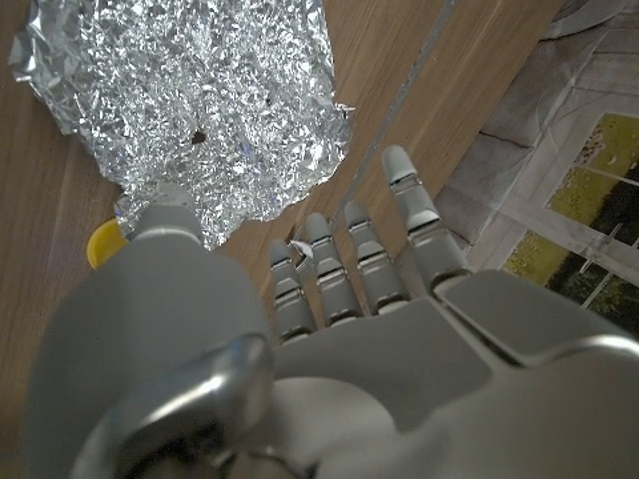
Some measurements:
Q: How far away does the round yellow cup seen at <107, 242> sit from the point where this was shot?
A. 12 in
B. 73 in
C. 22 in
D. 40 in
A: A
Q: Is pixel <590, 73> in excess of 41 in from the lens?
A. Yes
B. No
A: B
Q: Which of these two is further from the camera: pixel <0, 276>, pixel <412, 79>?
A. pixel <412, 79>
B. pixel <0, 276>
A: A
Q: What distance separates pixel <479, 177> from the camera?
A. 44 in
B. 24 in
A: B
